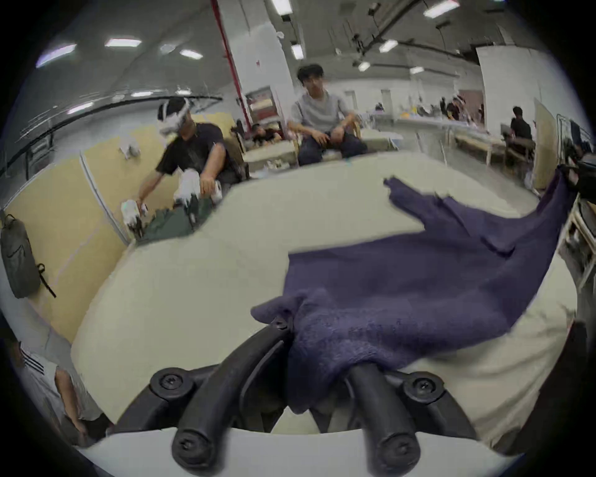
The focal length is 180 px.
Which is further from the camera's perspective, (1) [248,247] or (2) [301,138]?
(2) [301,138]

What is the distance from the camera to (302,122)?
1.276 meters

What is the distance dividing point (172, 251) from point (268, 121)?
139.18 inches

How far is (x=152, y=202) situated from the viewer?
130.9 cm

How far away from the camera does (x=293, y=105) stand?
1.186 m

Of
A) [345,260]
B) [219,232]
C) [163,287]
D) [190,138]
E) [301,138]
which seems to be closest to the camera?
[345,260]

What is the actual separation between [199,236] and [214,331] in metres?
0.430

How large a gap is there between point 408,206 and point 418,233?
156 millimetres

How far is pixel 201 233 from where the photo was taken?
2.031 feet

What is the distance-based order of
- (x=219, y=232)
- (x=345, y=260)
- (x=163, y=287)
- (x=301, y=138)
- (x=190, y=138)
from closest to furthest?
(x=345, y=260)
(x=163, y=287)
(x=219, y=232)
(x=190, y=138)
(x=301, y=138)

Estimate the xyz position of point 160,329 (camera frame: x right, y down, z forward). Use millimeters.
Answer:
(-337, 222, 308)

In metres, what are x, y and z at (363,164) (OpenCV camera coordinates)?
(0.334, -0.376, 0.801)

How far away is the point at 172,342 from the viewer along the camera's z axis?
0.911ft

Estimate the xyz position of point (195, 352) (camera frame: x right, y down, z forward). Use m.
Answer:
(-0.197, 0.219, 0.257)

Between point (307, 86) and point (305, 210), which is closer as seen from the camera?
point (305, 210)

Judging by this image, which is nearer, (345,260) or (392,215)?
(345,260)

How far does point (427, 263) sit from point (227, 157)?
50.77 inches

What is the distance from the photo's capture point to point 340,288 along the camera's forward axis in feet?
0.836

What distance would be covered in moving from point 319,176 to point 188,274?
0.660m

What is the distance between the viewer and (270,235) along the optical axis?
1.627 ft

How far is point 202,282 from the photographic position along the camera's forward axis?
1.335 ft

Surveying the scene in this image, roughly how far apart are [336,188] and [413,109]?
976mm

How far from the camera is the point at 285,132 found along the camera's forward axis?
324.3cm
